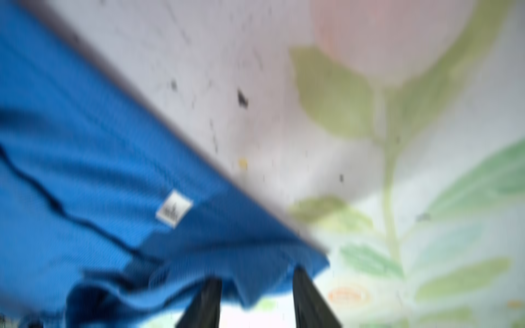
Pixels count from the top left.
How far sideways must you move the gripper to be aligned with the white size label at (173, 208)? left 4.5 cm
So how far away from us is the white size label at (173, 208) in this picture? 10.0 cm
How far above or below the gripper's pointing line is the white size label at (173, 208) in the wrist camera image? up 2.6 cm
